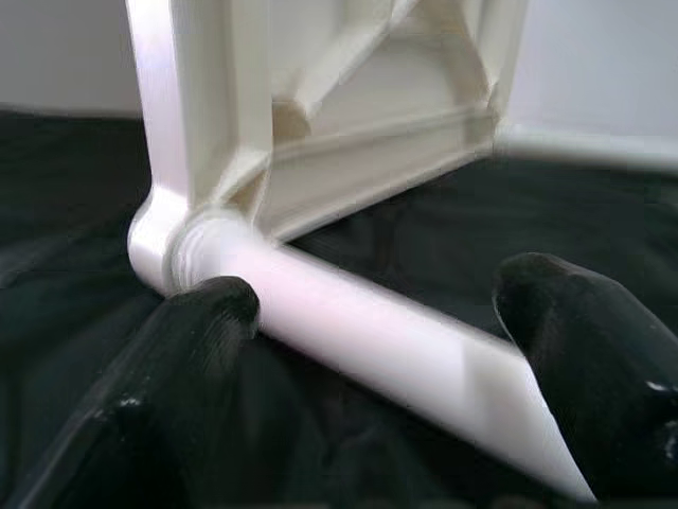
the socket at <185, 249> further from lens than the round white leg at <381, 344> yes
What's the as-the-crow-flies distance from the socket at <185, 249> to the round white leg at <381, 344>? Use cm. Reply in plain English. The straight-line distance between the socket at <185, 249> and the round white leg at <381, 344> is 10.5 centimeters.
Check whether the distance from the camera to the point at <395, 419> is below 10 centimeters. no
Which sits further from the lens, the point at <124, 280> or the point at <246, 435>? Reply in plain English. Of the point at <246, 435> and the point at <124, 280>, the one farther from the camera is the point at <124, 280>.
Give the depth of the point at <351, 64> relative to the camera. Use cm. Reply in plain English. The depth at the point at <351, 64> is 27.6 centimeters.
What distance separates the point at <97, 320> from the camera? Use cm. Reply in plain English. The depth of the point at <97, 320> is 19.7 centimeters.
